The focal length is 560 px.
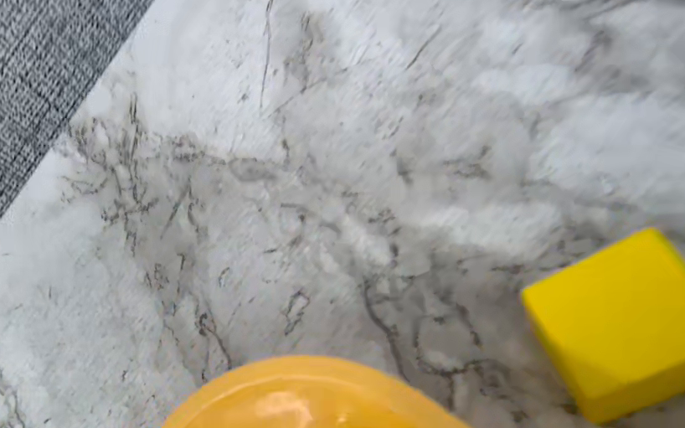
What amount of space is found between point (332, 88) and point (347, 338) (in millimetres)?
110

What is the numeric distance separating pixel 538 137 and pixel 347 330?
8.7 cm

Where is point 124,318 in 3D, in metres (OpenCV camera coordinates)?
(-0.104, 0.046, 0.253)

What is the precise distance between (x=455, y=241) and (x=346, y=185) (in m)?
0.050

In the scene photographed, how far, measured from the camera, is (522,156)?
0.725 ft

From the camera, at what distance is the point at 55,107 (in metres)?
0.410

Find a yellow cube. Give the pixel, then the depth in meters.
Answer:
(630, 322), 0.151 meters

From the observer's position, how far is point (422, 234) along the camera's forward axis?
0.721ft

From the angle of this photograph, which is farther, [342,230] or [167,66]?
[167,66]

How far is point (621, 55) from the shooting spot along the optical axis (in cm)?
22.6

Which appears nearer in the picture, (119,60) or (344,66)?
(344,66)

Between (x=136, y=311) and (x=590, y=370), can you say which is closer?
(x=590, y=370)

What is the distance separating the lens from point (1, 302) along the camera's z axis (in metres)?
0.295

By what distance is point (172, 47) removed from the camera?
33.1 centimetres

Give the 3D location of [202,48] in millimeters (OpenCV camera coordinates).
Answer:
(-79, -85, 319)

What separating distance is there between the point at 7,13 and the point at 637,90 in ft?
1.187

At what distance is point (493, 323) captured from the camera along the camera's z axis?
0.643ft

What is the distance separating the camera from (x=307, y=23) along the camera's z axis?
11.53 inches
